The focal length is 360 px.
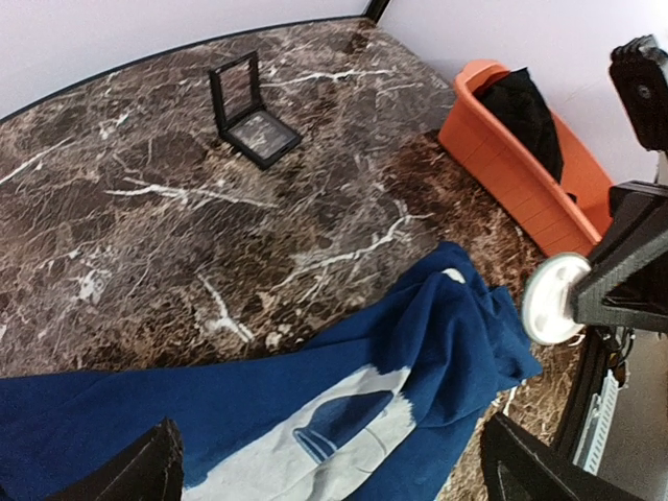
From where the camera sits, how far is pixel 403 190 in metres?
0.43

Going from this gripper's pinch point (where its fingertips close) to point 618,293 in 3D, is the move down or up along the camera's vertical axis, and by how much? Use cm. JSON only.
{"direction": "up", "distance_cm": 3.2}

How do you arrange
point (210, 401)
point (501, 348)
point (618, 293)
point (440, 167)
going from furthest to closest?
point (440, 167)
point (501, 348)
point (210, 401)
point (618, 293)

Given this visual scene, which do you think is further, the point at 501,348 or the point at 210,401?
the point at 501,348

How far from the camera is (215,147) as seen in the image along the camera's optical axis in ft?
1.17

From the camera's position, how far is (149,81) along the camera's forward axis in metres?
0.37

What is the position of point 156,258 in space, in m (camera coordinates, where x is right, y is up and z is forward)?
(-0.143, -0.005, 0.280)

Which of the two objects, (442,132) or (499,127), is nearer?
(499,127)

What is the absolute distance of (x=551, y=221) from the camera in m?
0.43

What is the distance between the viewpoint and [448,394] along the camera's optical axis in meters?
0.28

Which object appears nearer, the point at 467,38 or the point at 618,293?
the point at 618,293

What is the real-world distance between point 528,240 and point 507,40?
42.7 cm

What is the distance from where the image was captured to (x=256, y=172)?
35.9cm

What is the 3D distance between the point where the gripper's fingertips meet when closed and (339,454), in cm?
17.8

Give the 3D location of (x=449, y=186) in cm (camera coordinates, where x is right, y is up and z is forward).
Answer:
(17.0, 9.0, 46.7)

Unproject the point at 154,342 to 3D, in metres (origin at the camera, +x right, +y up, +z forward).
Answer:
(-0.131, -0.070, 0.250)

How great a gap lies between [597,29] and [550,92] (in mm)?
171

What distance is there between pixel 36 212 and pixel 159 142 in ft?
0.47

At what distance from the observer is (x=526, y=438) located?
0.07 meters

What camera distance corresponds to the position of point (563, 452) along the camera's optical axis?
1.086 feet

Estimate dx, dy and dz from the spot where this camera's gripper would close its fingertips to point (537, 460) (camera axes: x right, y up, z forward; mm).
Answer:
(46, 7, -30)

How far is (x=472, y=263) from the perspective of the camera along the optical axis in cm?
41.4

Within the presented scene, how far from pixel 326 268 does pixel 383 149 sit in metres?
0.20

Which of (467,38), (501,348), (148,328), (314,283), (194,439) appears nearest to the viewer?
(194,439)

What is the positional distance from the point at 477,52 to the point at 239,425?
78.2cm

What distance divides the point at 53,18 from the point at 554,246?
2.338 ft

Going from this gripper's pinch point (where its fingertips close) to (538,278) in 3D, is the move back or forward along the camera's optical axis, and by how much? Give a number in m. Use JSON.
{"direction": "forward", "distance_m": 0.036}
